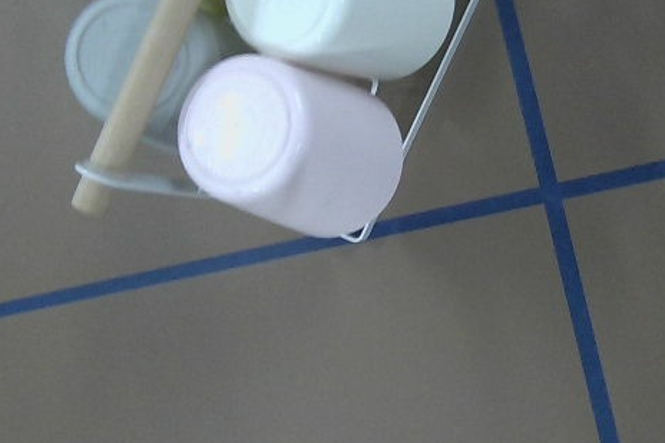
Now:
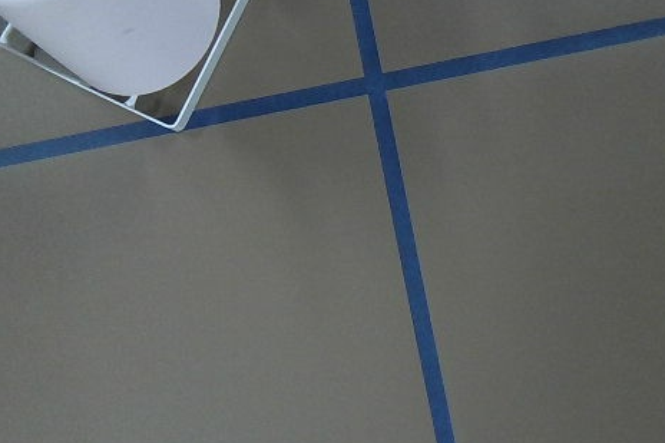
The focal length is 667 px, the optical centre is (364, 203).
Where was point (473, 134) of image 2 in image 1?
[655, 242]
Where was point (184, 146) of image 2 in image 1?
[366, 255]
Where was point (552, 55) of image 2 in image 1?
out of view
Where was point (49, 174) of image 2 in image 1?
[251, 280]
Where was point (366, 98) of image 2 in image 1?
[542, 207]
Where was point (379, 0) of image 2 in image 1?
[551, 111]
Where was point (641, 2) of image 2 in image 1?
out of view
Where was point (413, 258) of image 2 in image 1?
[593, 368]
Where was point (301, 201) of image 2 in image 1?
[478, 308]
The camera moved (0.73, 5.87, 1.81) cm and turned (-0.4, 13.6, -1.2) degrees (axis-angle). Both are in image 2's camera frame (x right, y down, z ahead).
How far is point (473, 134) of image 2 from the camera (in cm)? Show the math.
Same point in image 1: (655, 242)
Lens distortion: small
Corrected for the turn = (655, 242) rotated by (0.4, -13.6, 1.2) degrees = (480, 239)
Disparity in y = 239 - 134 = 105 px
Pixels from centre = 239 - 203 = 36 px
Depth = (focal length * move down - pixels from centre * move ahead) / disparity = (667 * 5.87 - 36 * 1.81) / 105 = (3915.29 - 65.16) / 105 = 3850.13 / 105 = 36.7 cm
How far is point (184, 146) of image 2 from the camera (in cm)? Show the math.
Same point in image 1: (366, 255)
Lens distortion: small
Corrected for the turn = (366, 255) rotated by (0.4, -13.6, 1.2) degrees = (204, 250)
Disparity in y = 250 - 146 = 104 px
Pixels from centre = 250 - 203 = 47 px
Depth = (focal length * move down - pixels from centre * move ahead) / disparity = (667 * 5.87 - 47 * 1.81) / 104 = (3915.29 - 85.07) / 104 = 3830.22 / 104 = 36.8 cm
